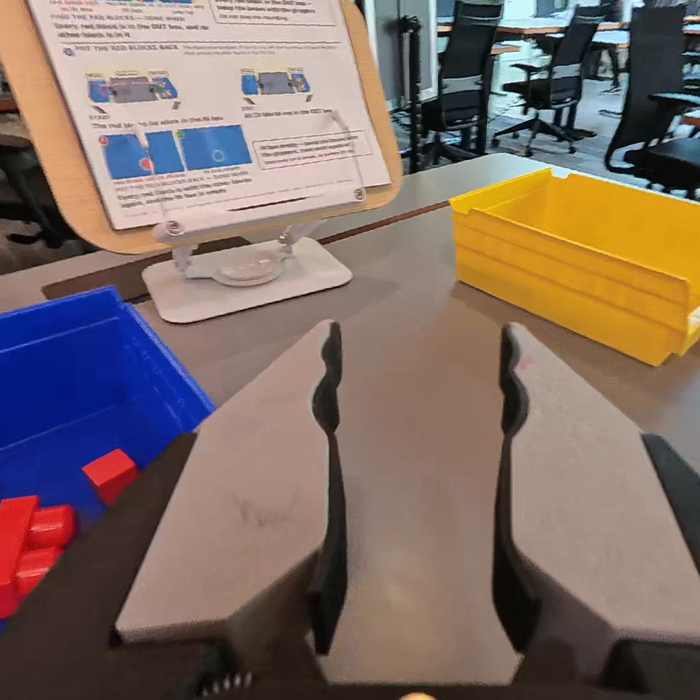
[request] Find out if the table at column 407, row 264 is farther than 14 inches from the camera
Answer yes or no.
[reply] Yes
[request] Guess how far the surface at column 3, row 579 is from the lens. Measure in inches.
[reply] It's about 12.0 inches away.
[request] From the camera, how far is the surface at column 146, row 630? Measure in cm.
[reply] The camera is 6.5 centimetres from the surface at column 146, row 630.
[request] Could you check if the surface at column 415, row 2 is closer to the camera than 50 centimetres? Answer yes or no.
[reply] No
